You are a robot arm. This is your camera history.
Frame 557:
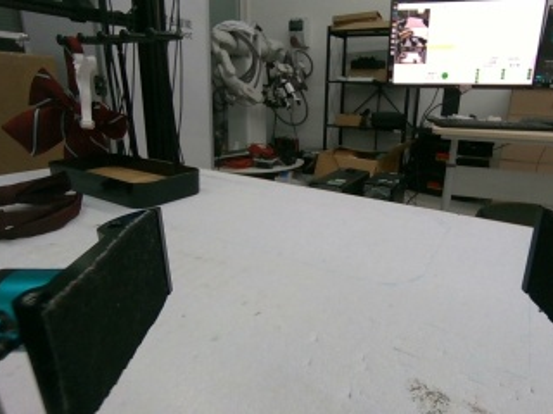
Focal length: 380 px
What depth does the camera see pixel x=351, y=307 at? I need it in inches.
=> 9.4
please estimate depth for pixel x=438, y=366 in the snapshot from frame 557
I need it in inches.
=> 7.3
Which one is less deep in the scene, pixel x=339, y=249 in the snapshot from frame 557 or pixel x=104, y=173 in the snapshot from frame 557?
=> pixel x=339, y=249 in the snapshot from frame 557
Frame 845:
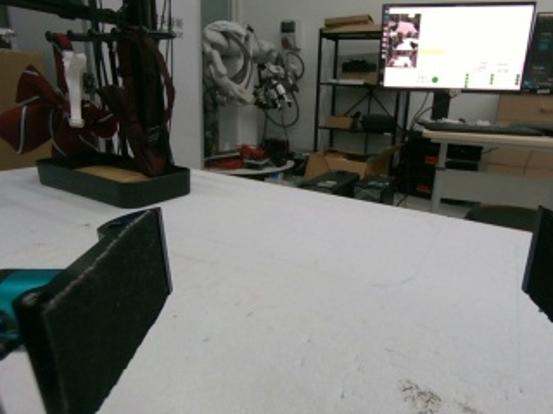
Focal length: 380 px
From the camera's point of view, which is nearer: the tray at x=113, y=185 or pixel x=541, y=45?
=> tray at x=113, y=185
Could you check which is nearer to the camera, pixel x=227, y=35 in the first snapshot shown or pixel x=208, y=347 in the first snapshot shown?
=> pixel x=208, y=347 in the first snapshot shown
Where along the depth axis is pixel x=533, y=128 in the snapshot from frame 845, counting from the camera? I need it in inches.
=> 55.1
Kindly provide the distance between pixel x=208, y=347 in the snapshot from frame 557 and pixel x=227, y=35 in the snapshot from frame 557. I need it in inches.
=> 113.8
